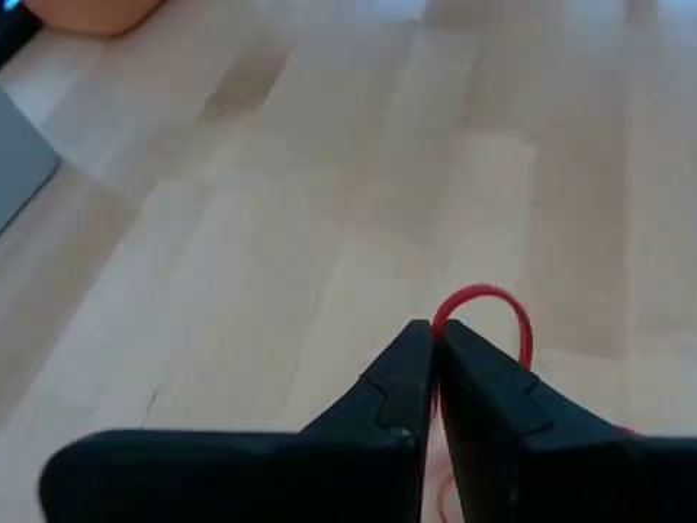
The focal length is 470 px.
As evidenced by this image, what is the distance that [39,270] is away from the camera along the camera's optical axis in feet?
0.957

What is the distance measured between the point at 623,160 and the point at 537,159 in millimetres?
43

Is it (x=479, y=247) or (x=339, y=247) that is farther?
(x=339, y=247)

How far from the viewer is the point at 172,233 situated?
28.3 centimetres

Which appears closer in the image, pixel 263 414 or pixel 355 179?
pixel 263 414

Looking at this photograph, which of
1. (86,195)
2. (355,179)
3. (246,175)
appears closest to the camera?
(355,179)

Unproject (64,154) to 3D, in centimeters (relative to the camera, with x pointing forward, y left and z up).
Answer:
(35.1, 20.3, 7.6)

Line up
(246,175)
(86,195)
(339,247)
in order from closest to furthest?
(339,247) < (246,175) < (86,195)

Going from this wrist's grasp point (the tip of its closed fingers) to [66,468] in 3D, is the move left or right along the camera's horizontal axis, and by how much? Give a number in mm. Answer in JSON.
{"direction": "left", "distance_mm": 39}

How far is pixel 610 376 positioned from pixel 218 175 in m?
0.244

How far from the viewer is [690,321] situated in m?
0.186

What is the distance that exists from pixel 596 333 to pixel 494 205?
82mm

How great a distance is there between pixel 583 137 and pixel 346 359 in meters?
0.177

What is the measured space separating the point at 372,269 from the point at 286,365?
6.2 cm

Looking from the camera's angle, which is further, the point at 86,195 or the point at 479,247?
the point at 86,195

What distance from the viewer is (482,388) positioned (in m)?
0.072

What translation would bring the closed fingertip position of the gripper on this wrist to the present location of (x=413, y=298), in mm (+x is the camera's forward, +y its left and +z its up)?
(115, -13, 3)

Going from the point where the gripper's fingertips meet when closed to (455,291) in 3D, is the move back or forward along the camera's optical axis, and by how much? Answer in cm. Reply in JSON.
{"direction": "forward", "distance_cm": 11.1}

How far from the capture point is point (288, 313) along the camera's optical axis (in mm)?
235

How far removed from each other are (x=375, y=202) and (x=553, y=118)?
115 mm

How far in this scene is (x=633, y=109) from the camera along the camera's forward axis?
25.4cm

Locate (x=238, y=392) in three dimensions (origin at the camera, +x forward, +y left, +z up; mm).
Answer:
(219, 50, -60)

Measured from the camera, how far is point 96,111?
373mm

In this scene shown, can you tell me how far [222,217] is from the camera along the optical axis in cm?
28.1

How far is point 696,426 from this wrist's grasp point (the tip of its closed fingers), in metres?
0.133

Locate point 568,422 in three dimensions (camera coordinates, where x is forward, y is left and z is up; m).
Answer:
(0.062, -0.030, -0.022)

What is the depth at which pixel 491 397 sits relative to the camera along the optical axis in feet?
0.228
